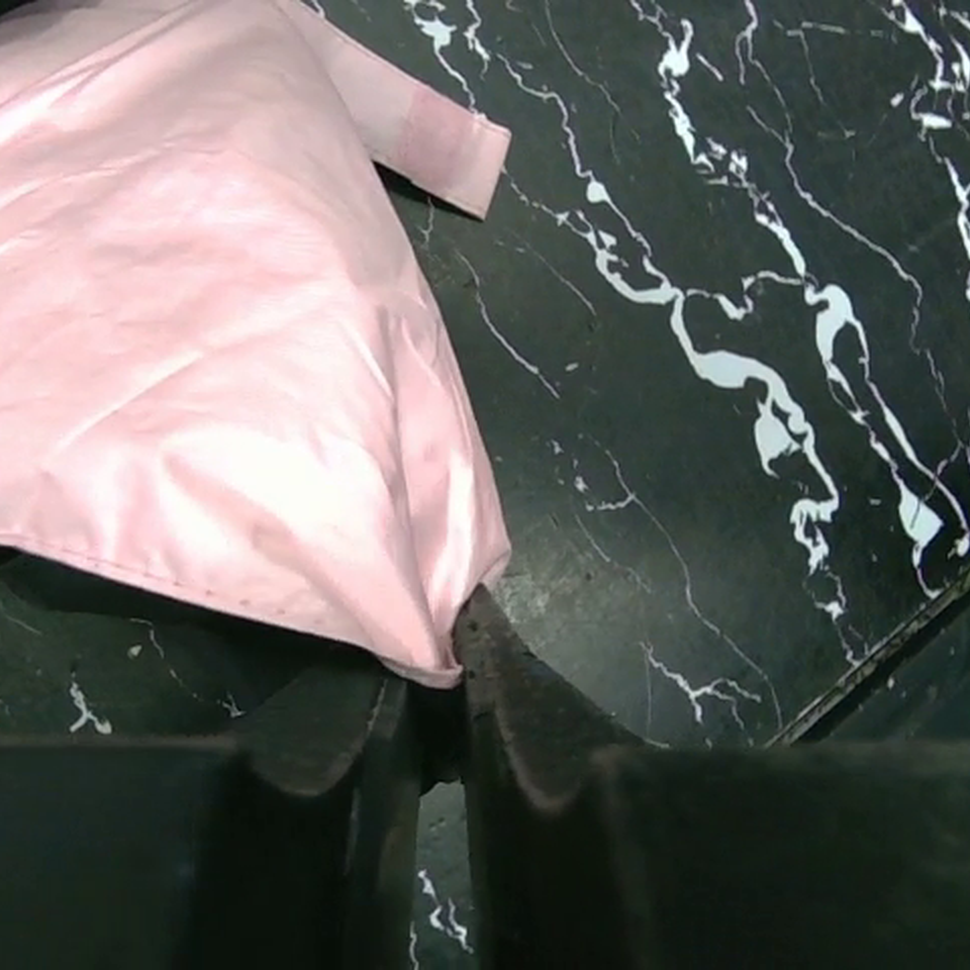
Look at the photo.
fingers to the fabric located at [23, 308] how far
8.3 centimetres
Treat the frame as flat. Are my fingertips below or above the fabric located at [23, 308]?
below
